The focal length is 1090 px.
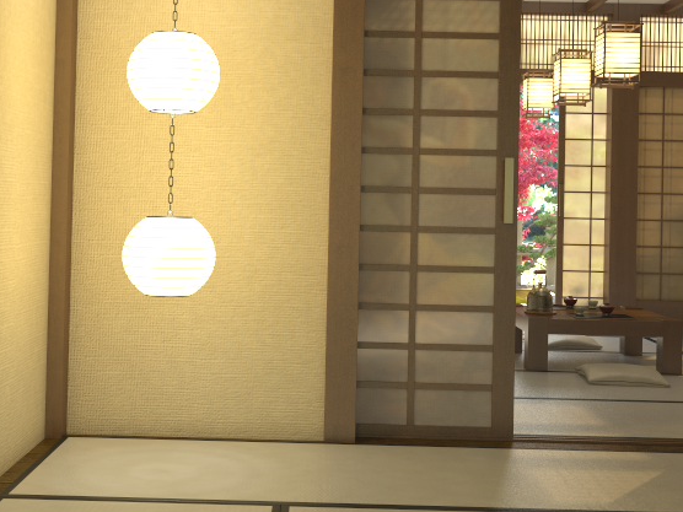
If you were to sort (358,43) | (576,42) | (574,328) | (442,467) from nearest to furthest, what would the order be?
1. (442,467)
2. (358,43)
3. (574,328)
4. (576,42)

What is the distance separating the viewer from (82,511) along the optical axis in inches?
146

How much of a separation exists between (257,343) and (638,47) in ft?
9.96

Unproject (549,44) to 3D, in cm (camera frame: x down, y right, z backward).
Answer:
(-199, 196, -1023)

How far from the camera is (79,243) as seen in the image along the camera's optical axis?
16.1ft

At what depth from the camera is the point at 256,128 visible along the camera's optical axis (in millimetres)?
4889

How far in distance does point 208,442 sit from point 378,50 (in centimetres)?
193

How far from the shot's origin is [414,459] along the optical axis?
15.1 feet

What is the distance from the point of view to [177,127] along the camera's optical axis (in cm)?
488

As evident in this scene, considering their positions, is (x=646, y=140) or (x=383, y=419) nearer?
(x=383, y=419)

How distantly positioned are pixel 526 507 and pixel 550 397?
2346mm

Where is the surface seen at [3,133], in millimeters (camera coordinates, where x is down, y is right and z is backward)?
(-459, -1267, -4014)

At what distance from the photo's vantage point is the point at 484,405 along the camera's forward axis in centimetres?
510

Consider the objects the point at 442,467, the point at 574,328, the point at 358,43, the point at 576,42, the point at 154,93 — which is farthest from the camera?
the point at 576,42

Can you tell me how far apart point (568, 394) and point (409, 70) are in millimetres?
2312

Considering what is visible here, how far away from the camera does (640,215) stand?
10.3 m

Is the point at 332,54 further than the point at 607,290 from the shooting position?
No

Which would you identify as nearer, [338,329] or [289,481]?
[289,481]

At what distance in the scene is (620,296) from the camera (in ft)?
33.7

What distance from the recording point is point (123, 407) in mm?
4935

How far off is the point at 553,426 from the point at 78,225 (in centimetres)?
247

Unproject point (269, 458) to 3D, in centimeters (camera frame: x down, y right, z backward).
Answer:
(83, -30, -455)

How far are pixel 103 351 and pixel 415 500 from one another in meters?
1.69
